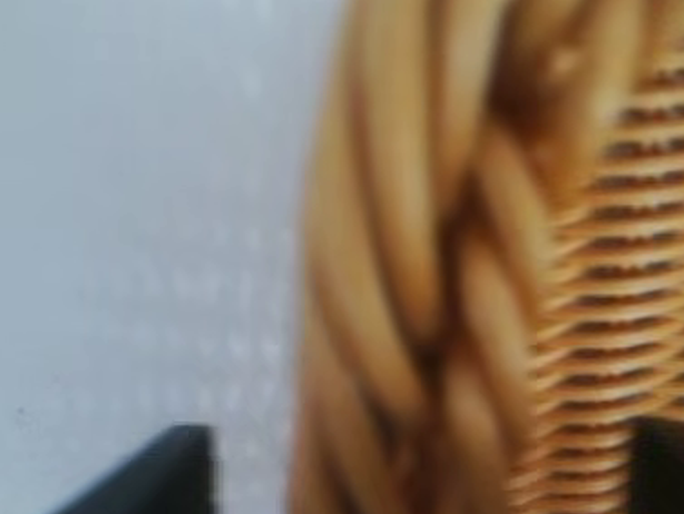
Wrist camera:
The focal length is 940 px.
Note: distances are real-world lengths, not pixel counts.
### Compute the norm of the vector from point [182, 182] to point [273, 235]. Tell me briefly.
Just about 1.5 cm.

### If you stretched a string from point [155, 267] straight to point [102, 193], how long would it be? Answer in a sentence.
It comes to 1.3 cm.

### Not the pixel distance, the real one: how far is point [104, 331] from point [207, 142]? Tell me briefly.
Somewhere around 3.3 cm.

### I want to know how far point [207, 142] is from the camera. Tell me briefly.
Roughly 13.2 cm.

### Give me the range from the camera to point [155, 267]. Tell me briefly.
Depth: 13.9 cm.

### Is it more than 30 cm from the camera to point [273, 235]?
no

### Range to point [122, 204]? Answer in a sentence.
That's 13.4 cm.

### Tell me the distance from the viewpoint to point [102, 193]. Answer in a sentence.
Point [102, 193] sits about 13.2 cm away.

